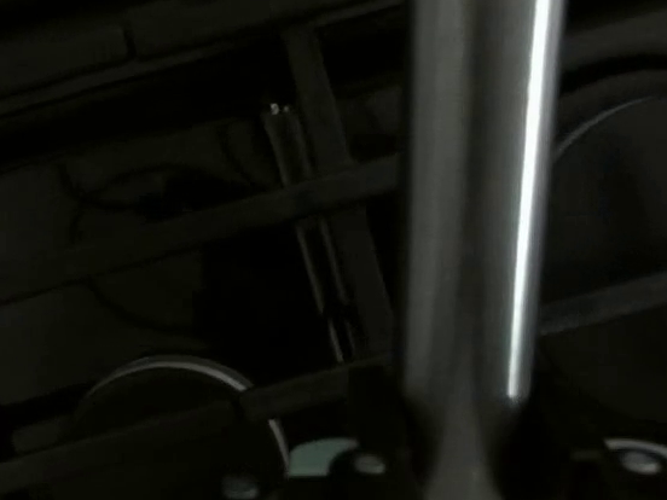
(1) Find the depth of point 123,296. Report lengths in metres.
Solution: about 0.296 metres
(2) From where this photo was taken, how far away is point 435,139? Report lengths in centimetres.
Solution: about 14.6 centimetres
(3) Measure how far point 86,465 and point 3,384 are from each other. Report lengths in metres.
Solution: about 0.073 metres
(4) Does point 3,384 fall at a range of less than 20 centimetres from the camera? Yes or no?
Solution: no
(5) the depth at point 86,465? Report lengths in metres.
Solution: about 0.237 metres
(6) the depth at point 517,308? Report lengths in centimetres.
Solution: about 15.2 centimetres
